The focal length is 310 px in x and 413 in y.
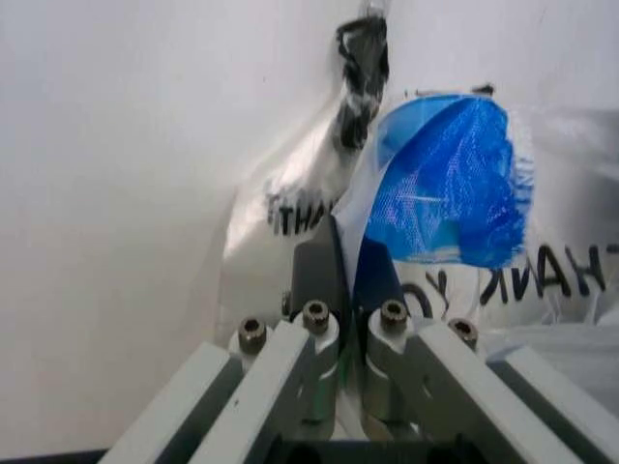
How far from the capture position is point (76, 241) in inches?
15.81

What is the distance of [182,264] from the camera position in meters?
0.45

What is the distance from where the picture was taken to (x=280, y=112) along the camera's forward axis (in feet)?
1.34

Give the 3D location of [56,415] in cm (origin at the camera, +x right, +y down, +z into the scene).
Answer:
(-39.1, 21.1, 49.1)

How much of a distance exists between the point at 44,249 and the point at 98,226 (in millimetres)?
67

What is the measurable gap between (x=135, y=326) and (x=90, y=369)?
0.09m

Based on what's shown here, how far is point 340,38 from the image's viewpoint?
392 mm

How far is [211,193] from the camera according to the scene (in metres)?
0.42

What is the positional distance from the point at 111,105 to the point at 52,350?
0.29 m

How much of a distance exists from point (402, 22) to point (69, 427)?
0.68 m

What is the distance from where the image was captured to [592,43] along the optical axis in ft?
1.60

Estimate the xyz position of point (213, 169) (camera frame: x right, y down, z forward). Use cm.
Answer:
(-12.2, -6.4, 41.2)

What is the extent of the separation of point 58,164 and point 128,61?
12.5 centimetres

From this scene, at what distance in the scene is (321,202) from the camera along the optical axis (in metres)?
0.43

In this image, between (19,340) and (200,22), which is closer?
(200,22)

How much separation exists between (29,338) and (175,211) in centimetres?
24.7

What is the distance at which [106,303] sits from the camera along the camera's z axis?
1.453 feet

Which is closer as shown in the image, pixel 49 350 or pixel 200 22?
pixel 200 22

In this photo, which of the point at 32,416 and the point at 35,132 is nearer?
the point at 35,132

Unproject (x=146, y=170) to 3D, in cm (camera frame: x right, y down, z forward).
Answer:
(-19.9, -6.1, 39.2)

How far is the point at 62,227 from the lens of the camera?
39.2cm
